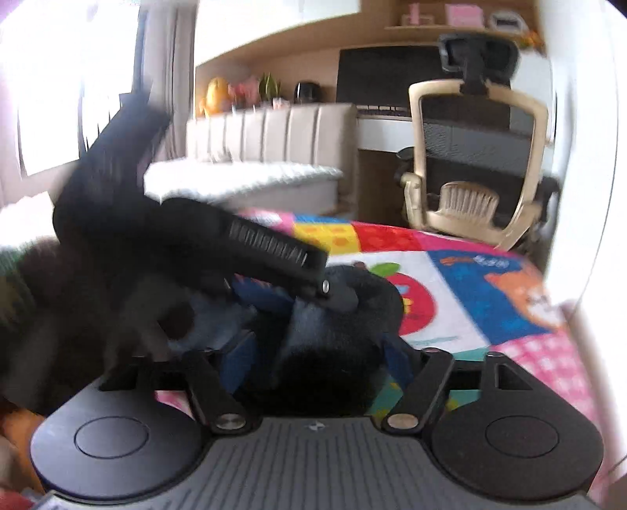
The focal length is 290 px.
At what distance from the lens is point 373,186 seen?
1.507m

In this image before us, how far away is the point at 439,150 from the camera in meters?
0.863

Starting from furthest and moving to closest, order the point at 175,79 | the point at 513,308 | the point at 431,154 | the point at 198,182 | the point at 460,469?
1. the point at 175,79
2. the point at 198,182
3. the point at 431,154
4. the point at 513,308
5. the point at 460,469

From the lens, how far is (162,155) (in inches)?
98.15

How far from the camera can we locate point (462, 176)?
2.780 feet

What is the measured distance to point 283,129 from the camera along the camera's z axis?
1438mm

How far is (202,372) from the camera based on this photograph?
0.077 meters

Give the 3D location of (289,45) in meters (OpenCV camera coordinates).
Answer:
(-0.183, -1.481, 1.559)

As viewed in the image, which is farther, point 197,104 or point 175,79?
point 175,79

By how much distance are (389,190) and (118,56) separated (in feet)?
8.844

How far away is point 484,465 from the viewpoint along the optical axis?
0.039 meters

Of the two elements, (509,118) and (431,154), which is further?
(431,154)

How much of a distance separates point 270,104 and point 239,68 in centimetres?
70.8

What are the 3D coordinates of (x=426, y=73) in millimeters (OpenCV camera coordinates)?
(590, -1039, 1256)

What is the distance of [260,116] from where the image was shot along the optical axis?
59.29 inches

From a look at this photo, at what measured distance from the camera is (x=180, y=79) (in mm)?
2230

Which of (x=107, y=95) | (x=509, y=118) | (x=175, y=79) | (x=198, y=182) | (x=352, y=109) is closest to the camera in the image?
(x=509, y=118)

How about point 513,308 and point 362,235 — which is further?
point 362,235

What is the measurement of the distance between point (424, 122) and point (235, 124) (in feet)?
4.101

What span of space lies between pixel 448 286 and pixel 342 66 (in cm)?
171.6

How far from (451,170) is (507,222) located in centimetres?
25.0

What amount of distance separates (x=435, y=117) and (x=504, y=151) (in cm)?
24.5

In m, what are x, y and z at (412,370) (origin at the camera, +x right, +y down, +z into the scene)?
(0.032, 0.035, 0.091)
